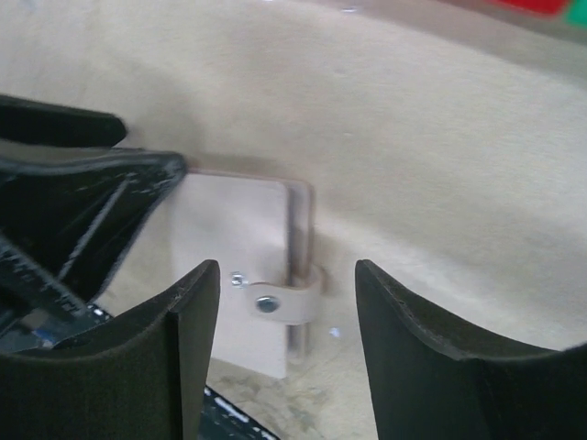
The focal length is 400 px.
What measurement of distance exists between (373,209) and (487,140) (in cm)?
5.4

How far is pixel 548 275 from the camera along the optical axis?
0.161m

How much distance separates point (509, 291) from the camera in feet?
0.554

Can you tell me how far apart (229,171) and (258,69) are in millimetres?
53

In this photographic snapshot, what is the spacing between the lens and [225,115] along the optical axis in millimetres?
196

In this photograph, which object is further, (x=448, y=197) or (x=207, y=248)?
(x=207, y=248)

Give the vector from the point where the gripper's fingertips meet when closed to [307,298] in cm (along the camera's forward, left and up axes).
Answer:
(4.3, -0.9, -2.0)

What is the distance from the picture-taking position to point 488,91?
149 mm

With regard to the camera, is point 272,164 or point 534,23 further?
point 272,164

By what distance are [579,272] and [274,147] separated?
0.454 feet

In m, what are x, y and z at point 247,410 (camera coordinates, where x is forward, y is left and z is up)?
(0.258, 0.031, -0.125)

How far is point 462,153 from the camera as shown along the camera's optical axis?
0.159 m

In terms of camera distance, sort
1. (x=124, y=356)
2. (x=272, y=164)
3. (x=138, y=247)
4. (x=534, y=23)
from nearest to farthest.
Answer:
(x=124, y=356) → (x=534, y=23) → (x=272, y=164) → (x=138, y=247)

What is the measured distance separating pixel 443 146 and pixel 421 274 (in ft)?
0.192

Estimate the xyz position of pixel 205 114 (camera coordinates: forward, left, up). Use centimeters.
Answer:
(20.0, 4.4, 5.3)

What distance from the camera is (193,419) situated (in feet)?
0.355

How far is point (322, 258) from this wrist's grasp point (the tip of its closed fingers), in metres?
0.054

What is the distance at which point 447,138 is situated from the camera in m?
0.160

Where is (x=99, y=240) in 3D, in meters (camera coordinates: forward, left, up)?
(0.161, 0.079, -0.008)

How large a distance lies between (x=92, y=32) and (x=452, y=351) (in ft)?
0.762

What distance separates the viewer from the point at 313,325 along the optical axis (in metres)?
0.216

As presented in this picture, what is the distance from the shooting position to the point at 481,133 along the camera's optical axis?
0.508 ft

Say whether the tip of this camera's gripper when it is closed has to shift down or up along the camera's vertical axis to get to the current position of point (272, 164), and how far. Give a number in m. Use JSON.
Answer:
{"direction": "up", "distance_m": 0.045}

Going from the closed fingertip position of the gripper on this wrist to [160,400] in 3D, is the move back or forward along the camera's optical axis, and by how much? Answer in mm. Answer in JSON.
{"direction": "back", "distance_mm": 69}

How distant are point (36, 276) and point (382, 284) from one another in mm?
114

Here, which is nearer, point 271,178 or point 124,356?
point 124,356

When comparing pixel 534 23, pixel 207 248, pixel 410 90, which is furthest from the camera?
pixel 207 248
